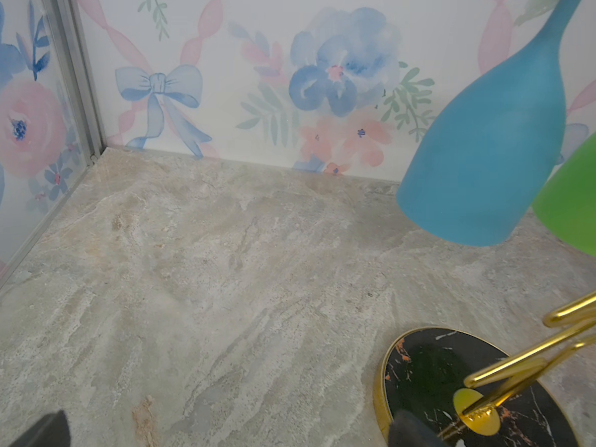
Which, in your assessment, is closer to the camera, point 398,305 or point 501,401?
point 501,401

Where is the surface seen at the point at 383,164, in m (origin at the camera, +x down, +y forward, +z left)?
(-0.090, 0.605, -0.135)

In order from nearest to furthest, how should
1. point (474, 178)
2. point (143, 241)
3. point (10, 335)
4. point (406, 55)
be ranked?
point (474, 178)
point (10, 335)
point (143, 241)
point (406, 55)

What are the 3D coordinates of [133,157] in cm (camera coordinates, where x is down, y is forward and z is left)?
(-10.3, 51.6, 27.4)

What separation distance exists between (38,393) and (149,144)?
0.422 meters

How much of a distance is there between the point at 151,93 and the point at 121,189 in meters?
0.164

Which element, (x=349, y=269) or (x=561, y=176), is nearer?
(x=561, y=176)

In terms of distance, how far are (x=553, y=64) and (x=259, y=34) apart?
35.7 centimetres

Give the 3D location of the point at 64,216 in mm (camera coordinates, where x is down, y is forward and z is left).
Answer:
(-10, 397, 314)

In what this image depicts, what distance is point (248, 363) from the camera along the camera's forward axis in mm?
316

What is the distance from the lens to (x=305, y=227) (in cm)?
47.2

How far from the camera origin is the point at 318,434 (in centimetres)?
28.7

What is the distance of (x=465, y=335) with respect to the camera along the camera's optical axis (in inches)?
14.56

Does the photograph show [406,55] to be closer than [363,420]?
No

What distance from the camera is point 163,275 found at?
36.6cm

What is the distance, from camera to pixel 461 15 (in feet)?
1.598

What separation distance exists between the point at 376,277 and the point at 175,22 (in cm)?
42.4

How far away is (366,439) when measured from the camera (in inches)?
11.58

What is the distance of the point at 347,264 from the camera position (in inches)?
17.24

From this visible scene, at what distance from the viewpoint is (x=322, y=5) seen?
466 mm

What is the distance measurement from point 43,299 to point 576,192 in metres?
0.475

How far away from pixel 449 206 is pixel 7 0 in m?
0.512

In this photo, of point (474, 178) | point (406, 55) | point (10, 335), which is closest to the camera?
point (474, 178)
